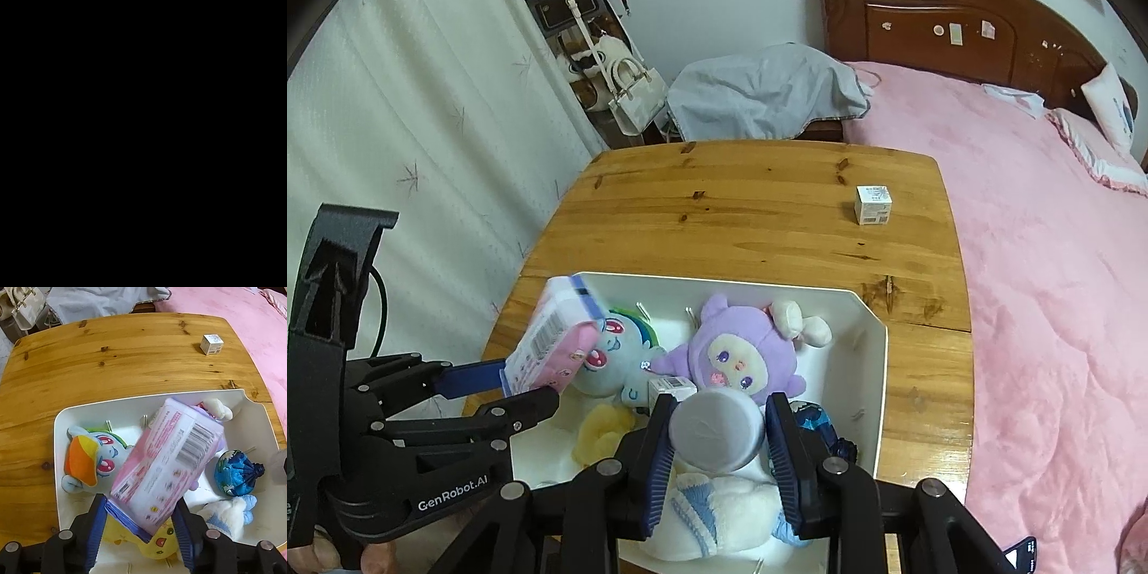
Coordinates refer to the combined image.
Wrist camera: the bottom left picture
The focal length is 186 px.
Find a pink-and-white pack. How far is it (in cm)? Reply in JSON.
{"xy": [165, 462], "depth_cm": 9.8}
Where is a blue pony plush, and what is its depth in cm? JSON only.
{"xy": [90, 459], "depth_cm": 21.7}
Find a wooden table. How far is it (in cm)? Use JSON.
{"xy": [105, 350], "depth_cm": 37.2}
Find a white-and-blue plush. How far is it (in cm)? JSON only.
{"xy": [230, 515], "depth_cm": 21.4}
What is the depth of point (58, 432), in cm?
23.1
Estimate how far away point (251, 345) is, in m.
0.542
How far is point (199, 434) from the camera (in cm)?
9.4
